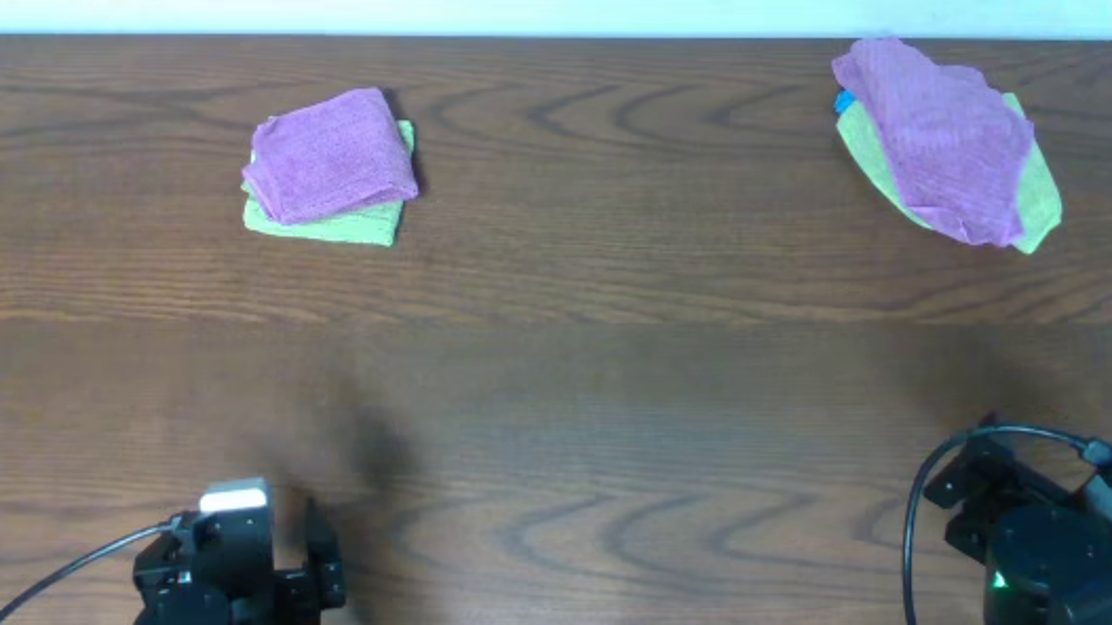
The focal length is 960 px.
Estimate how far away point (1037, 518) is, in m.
0.504
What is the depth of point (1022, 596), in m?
0.482
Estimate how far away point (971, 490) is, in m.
0.618
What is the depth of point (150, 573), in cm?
66.3
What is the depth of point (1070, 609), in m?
0.458
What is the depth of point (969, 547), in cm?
62.2
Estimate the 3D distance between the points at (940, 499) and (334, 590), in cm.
43.6
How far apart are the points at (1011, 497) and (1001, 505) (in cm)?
1.0
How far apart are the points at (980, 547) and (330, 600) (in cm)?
46.1
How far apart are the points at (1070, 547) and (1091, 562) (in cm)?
1.2
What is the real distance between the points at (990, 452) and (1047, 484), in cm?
4.0
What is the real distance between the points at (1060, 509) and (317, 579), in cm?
49.5
